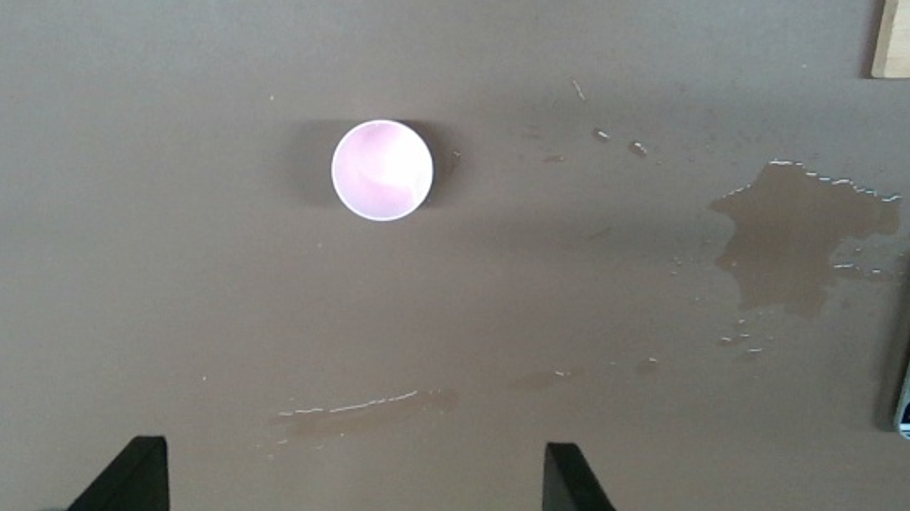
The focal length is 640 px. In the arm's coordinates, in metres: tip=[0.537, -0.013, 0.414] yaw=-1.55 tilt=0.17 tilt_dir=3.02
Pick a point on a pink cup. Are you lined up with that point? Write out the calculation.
Pink cup: at (383, 162)
Where the gripper would land: (396, 192)
Offset right in the image ≈ -0.013 m
Offset up in the image ≈ 0.021 m
Image right, in the arm's axes = (cos(yaw), sin(yaw)) = (cos(-1.55), sin(-1.55)) = (0.021, -1.000)
Image up, in the arm's axes = (-sin(yaw), cos(yaw)) = (1.000, 0.021)
Move = offset right × image right + offset up × image up = -0.013 × (0.021, -1.000) + 0.021 × (1.000, 0.021) = (0.021, 0.013) m
New position = tip + move = (0.537, -0.013) + (0.021, 0.013) = (0.558, 0.000) m
Distance to move = √(0.021² + 0.013²) = 0.025 m
Lined up (within 0.02 m)? 0.025 ≥ 0.02, so no
